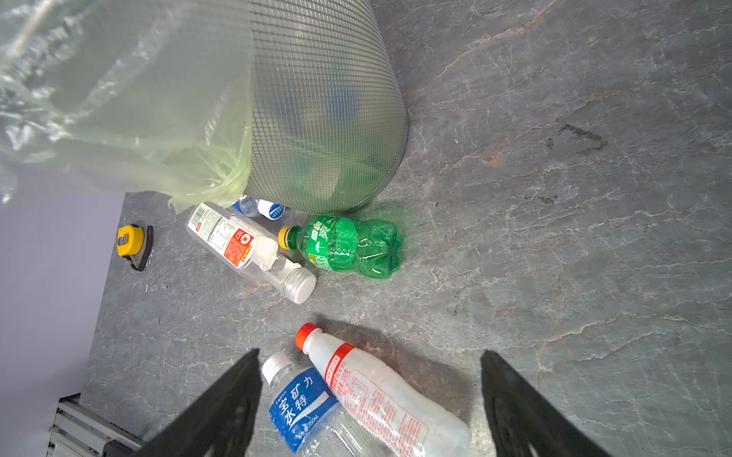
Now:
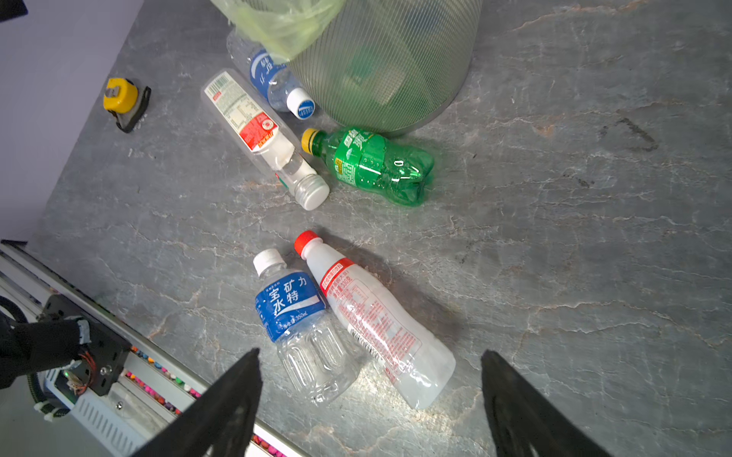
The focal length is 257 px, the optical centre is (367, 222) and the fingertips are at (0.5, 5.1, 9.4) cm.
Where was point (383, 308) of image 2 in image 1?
[384, 396]
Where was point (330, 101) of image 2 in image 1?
[292, 203]
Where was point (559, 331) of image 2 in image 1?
[572, 363]
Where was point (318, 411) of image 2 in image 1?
out of view
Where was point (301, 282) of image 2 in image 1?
[307, 383]
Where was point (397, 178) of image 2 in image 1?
[365, 257]
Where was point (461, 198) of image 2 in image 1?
[436, 249]
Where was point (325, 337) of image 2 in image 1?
[340, 436]
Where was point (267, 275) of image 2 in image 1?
[277, 382]
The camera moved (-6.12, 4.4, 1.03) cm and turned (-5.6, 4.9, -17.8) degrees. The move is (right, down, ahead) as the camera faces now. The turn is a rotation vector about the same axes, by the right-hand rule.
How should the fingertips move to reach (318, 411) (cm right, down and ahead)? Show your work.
Same point in image 1: out of view, so can't triangulate
Depth by eye ≈ 28.9 cm
Right of the camera ≈ -5.5 cm
Down from the camera ≈ 19.9 cm
From the fingertips = (right, down, depth) - fingertips = (-5.5, 19.9, 28.9) - (0.5, 5.1, 9.4) = (-6.0, 14.8, 19.5) cm
Between the fingers? no
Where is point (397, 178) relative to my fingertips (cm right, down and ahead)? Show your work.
Same point in image 1: (365, 257)
Lens distortion: small
Corrected for the turn = (365, 257) rotated by (5.6, -4.9, 17.8) degrees = (337, 227)
Shift in x = 337 - 397 = -60 px
Pixels from centre = 337 - 367 = -30 px
Depth = (focal length * move right - pixels from centre * move ahead) / shift = (257 * (-6.12) - (-30) * 1.03) / (-60) = (-1572.84 - (-30.9)) / (-60) = -1541.94 / (-60) = 25.7 cm
Right of the camera ≈ 3.0 cm
Down from the camera ≈ -4.1 cm
From the fingertips = (right, down, depth) - fingertips = (3.0, -4.1, 25.7) - (0.5, 5.1, 9.4) = (2.5, -9.2, 16.3) cm
Between the fingers? no
